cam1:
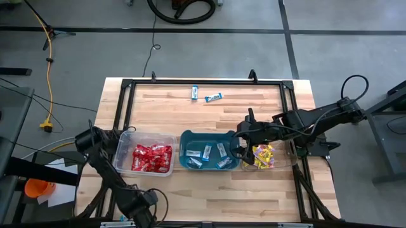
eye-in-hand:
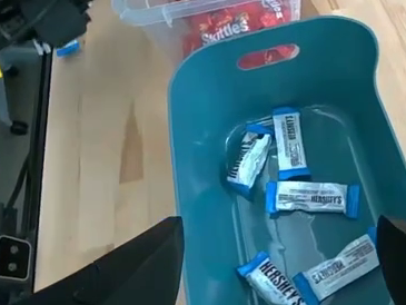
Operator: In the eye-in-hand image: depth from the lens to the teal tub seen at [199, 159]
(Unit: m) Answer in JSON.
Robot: {"answer_m": 0.357}
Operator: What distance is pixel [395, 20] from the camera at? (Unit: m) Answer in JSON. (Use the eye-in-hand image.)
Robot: {"answer_m": 0.434}
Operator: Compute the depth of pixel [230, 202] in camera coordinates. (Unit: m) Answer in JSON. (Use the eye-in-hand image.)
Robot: {"answer_m": 0.381}
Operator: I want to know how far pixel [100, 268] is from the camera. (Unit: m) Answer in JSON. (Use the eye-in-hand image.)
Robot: {"answer_m": 0.074}
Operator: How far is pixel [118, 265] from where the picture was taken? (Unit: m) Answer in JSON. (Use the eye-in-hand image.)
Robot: {"answer_m": 0.075}
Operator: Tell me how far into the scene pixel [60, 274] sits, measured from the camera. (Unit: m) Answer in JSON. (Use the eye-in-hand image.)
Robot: {"answer_m": 0.411}
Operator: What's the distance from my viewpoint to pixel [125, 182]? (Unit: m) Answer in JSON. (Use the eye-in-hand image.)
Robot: {"answer_m": 0.441}
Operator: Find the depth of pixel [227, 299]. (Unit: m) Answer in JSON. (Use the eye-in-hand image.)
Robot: {"answer_m": 0.298}
